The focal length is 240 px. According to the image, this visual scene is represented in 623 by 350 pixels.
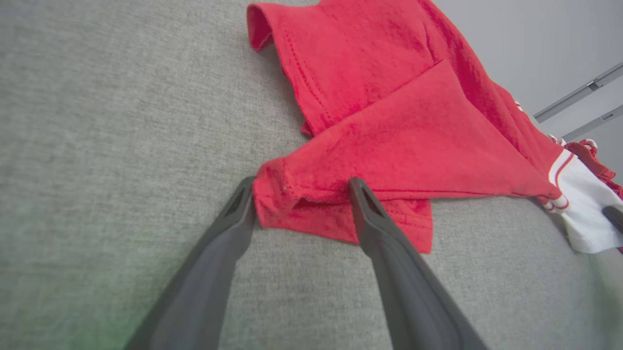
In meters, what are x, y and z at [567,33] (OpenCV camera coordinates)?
(0.817, -0.426, 0.720)

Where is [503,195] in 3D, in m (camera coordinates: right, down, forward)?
(0.158, 0.024, 0.194)

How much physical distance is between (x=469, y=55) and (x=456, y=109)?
89 millimetres

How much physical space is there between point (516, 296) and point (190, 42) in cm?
24.6

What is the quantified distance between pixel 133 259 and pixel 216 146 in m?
0.049

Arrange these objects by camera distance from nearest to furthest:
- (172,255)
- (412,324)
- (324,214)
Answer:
(412,324) → (172,255) → (324,214)

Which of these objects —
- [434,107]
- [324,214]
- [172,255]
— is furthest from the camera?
[434,107]

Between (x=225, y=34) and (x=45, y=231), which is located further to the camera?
(x=225, y=34)

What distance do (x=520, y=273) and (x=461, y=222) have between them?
2.52 inches

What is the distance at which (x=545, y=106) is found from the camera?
0.995 m

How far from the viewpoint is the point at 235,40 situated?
13.5 cm

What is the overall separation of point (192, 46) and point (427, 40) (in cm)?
17.0

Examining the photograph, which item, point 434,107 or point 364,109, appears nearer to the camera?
point 364,109

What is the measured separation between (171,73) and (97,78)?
0.027 m

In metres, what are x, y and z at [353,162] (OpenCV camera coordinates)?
(0.020, -0.002, 0.115)

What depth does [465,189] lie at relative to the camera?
0.149 metres

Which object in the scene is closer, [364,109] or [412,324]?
[412,324]

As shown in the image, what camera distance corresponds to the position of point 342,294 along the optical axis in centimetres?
9.8

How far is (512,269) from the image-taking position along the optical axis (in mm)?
160

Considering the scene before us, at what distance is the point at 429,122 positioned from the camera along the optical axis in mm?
147

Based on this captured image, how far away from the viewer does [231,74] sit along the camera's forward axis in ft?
0.395

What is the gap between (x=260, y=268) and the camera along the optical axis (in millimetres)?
88

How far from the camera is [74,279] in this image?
0.064 meters
